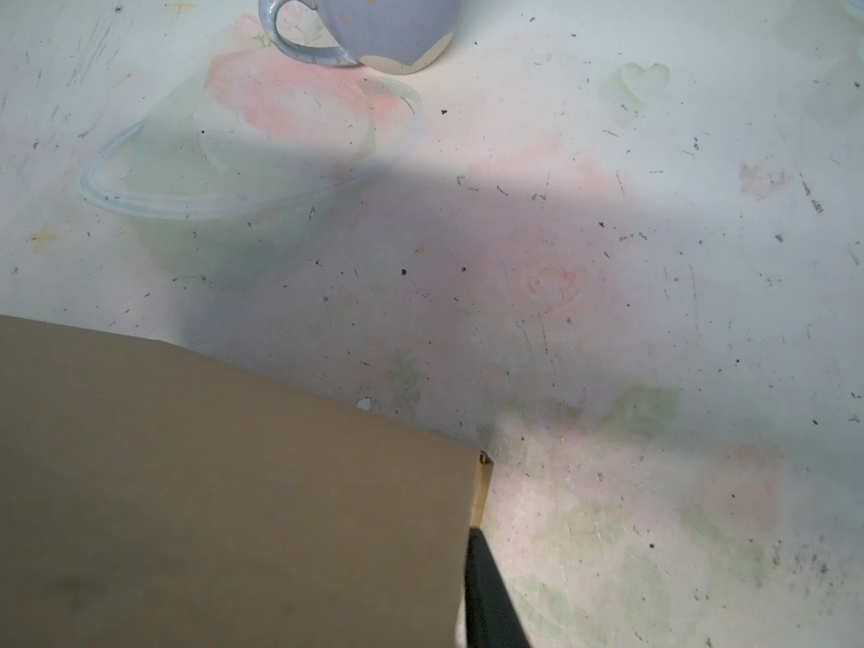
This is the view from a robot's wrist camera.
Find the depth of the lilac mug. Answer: Depth: 9.1 inches.
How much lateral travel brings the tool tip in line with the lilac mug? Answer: Roughly 1.1 inches left.
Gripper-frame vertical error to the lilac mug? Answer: 5.7 inches up in the tool frame.
